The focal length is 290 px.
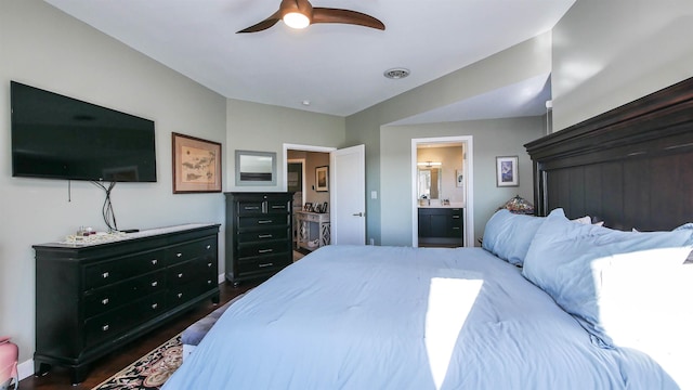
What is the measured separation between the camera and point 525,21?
2320mm

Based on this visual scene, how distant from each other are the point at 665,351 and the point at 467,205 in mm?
3279

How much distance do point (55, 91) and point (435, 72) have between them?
11.2 feet

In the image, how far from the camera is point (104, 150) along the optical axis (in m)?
2.35

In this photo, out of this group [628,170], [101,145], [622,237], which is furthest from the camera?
[101,145]

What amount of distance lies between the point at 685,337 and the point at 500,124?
3.55 m

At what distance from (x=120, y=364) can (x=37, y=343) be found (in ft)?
1.75

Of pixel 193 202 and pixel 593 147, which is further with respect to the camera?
pixel 193 202

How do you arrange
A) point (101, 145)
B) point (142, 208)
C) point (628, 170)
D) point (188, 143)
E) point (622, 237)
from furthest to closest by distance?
point (188, 143) > point (142, 208) > point (101, 145) > point (628, 170) > point (622, 237)

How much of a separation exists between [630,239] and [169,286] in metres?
3.12

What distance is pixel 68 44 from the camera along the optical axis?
2.19 m

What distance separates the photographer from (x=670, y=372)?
863 millimetres

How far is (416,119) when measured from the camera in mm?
4027

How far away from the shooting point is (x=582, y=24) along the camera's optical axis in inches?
79.8

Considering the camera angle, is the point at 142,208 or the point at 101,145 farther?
the point at 142,208

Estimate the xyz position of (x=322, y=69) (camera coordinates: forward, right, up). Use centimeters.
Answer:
(320, -27, 138)

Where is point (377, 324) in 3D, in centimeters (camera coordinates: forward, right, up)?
(107, 11, -48)

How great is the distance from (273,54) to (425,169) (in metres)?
5.47

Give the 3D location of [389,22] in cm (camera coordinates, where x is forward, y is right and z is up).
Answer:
(233, 34, 139)

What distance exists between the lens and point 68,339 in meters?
1.90

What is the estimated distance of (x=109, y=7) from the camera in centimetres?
211

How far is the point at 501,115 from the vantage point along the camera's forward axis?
383 centimetres

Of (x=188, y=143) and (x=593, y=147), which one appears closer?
(x=593, y=147)
